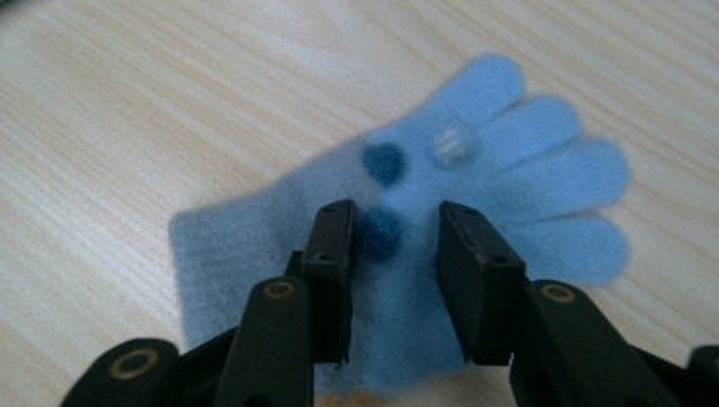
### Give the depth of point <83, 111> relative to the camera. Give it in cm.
11.9 cm

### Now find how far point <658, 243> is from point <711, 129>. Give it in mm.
41 mm

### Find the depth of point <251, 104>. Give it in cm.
11.9 cm

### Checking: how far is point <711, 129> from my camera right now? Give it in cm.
11.6 cm

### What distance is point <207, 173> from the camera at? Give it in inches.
4.6 in

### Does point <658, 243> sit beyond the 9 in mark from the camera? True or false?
false

